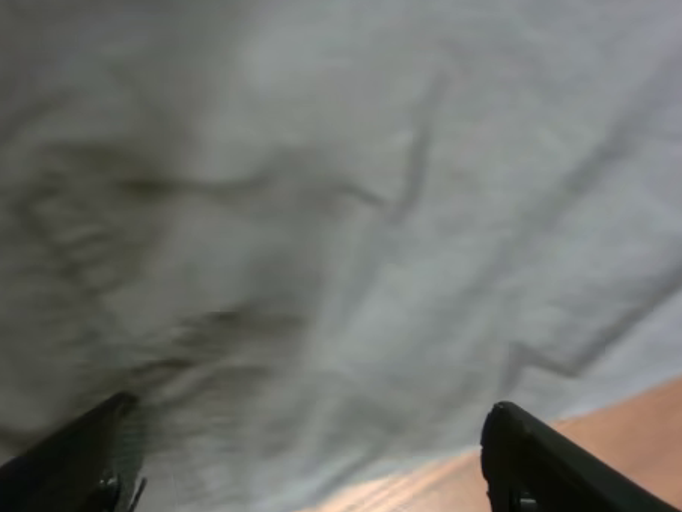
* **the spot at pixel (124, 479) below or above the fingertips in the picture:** below
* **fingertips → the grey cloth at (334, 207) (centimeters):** 12
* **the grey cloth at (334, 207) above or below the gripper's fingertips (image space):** above
